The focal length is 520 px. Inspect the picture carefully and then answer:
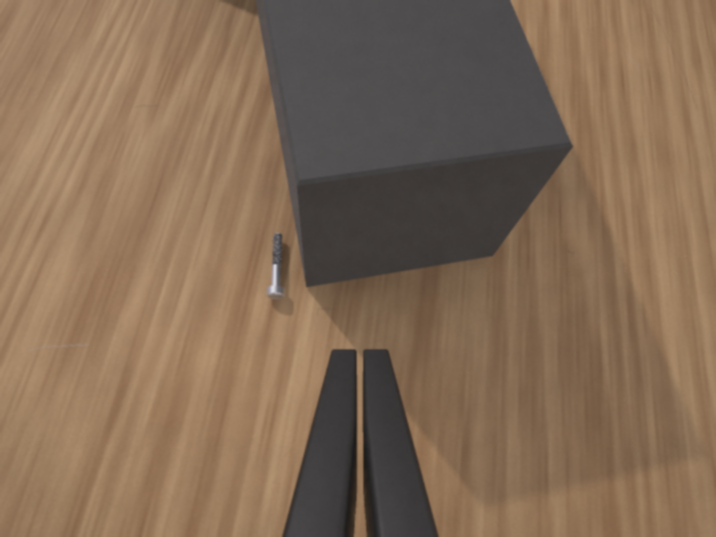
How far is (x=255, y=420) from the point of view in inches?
5.84

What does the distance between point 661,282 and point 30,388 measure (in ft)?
0.652

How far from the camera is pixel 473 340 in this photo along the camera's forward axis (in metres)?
0.161

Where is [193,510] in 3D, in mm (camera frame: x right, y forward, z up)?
(-44, 138, -65)

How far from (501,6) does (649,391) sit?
120 millimetres

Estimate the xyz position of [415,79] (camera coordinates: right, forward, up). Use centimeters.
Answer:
(1.3, 12.0, 4.4)

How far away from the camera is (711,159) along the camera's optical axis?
0.194 metres

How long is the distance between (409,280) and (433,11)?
3.08 inches

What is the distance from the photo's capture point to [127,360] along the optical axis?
15.3cm

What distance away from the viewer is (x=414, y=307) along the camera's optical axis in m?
0.164

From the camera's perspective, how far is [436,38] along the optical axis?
0.126m

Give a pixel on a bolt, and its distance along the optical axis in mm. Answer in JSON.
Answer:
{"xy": [276, 269], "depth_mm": 162}

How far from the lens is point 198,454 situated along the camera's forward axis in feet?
0.472

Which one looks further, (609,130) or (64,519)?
(609,130)

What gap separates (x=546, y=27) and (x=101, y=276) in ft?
0.644

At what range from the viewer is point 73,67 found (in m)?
0.193

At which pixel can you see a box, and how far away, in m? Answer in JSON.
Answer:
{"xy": [407, 129], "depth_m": 0.115}

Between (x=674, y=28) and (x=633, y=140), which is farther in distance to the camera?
(x=674, y=28)

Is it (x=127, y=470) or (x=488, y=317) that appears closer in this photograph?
(x=127, y=470)
